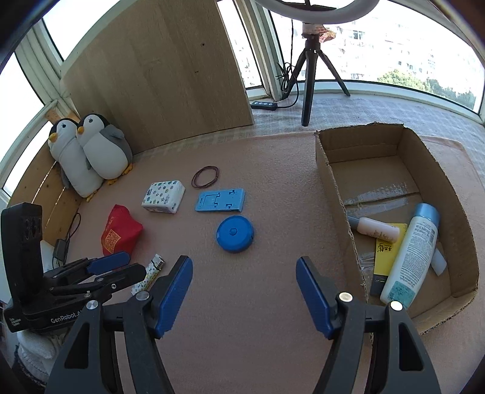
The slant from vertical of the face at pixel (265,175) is 90 deg.
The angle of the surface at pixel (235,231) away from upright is 87 deg.
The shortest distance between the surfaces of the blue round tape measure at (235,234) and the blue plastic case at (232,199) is 16mm.
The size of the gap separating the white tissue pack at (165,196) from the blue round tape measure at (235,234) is 96mm.
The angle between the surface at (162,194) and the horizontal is 3 deg.
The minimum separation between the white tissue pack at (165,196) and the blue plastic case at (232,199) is 33mm.
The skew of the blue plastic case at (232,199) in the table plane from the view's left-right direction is 11 deg.
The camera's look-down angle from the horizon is 51 deg.
